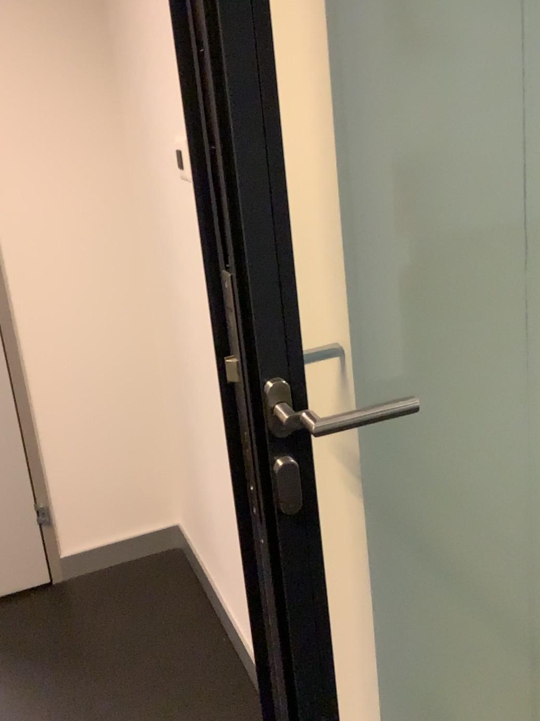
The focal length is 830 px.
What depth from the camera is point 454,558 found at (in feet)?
4.25

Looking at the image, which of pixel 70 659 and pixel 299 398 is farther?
pixel 70 659

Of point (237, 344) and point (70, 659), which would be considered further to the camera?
point (70, 659)

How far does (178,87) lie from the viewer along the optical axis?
3.00ft

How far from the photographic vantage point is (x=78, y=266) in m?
2.38

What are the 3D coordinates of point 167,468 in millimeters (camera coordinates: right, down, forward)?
(-321, 338, 2612)

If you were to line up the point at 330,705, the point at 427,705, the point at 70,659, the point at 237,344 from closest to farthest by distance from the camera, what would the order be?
the point at 237,344 → the point at 330,705 → the point at 427,705 → the point at 70,659

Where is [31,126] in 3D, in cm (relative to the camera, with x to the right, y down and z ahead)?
(-65, -64, 221)

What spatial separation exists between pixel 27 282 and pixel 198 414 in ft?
2.26

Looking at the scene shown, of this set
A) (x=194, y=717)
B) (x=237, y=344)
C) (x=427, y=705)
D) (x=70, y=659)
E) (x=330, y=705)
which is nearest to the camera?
(x=237, y=344)

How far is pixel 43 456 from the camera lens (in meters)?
2.50

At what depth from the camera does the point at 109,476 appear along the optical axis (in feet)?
8.53

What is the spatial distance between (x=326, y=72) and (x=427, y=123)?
0.15 metres

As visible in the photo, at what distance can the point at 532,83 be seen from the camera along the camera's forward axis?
3.65ft

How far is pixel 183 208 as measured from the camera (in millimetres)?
1984

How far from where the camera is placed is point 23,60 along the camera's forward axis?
215 centimetres

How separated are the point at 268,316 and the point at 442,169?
0.35 metres

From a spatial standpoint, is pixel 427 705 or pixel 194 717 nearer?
pixel 427 705

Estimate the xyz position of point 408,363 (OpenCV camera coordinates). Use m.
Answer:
(0.19, 0.00, 1.17)

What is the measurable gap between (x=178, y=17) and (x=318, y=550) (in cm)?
66

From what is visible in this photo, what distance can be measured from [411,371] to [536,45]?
469 mm

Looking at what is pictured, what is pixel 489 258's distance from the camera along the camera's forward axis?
1.17 meters

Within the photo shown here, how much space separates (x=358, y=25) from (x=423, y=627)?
89cm
